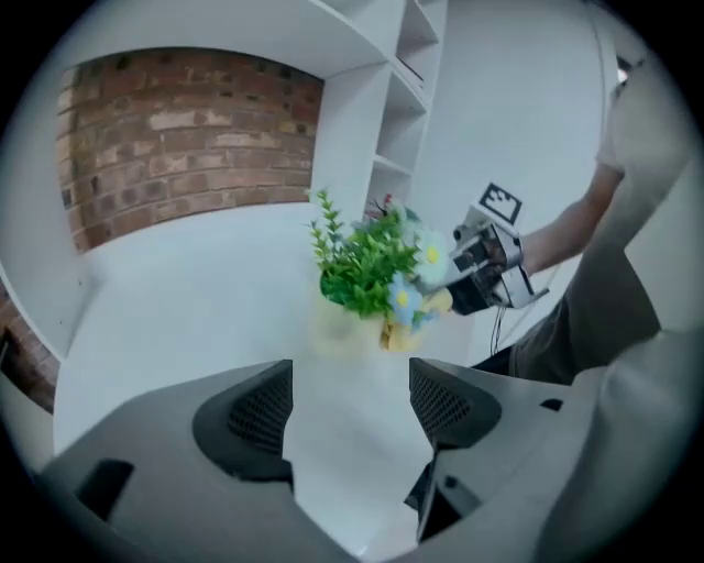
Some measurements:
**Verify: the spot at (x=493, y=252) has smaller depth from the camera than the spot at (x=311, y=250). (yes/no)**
Yes

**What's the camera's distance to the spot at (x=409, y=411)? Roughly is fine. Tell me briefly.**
About 16 centimetres from the camera.

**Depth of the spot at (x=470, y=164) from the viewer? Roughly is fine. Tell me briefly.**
43 centimetres or so.

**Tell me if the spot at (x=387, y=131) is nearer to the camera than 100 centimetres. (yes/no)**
Yes

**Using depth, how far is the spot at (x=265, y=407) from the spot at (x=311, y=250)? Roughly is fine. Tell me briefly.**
About 41 centimetres.

